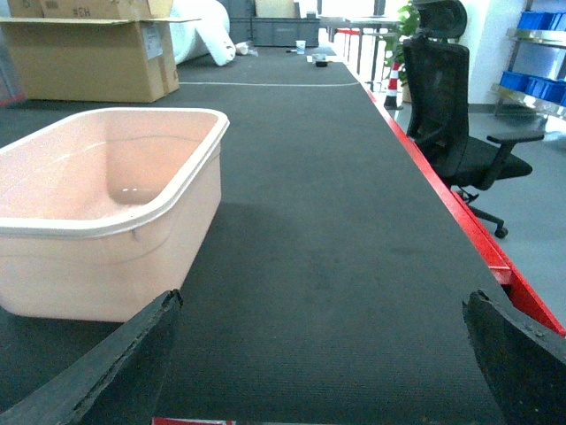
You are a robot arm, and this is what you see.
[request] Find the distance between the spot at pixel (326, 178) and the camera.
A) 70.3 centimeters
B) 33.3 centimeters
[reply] A
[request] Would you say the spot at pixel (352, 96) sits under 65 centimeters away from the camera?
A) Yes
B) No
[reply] B
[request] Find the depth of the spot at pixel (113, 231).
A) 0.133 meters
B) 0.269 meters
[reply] B
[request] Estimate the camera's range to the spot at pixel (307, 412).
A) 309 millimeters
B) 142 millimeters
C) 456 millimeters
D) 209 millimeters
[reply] A
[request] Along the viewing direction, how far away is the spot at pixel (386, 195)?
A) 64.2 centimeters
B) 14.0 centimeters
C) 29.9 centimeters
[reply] A
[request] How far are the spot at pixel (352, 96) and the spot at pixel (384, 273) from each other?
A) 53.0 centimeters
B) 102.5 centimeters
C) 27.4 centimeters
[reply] B
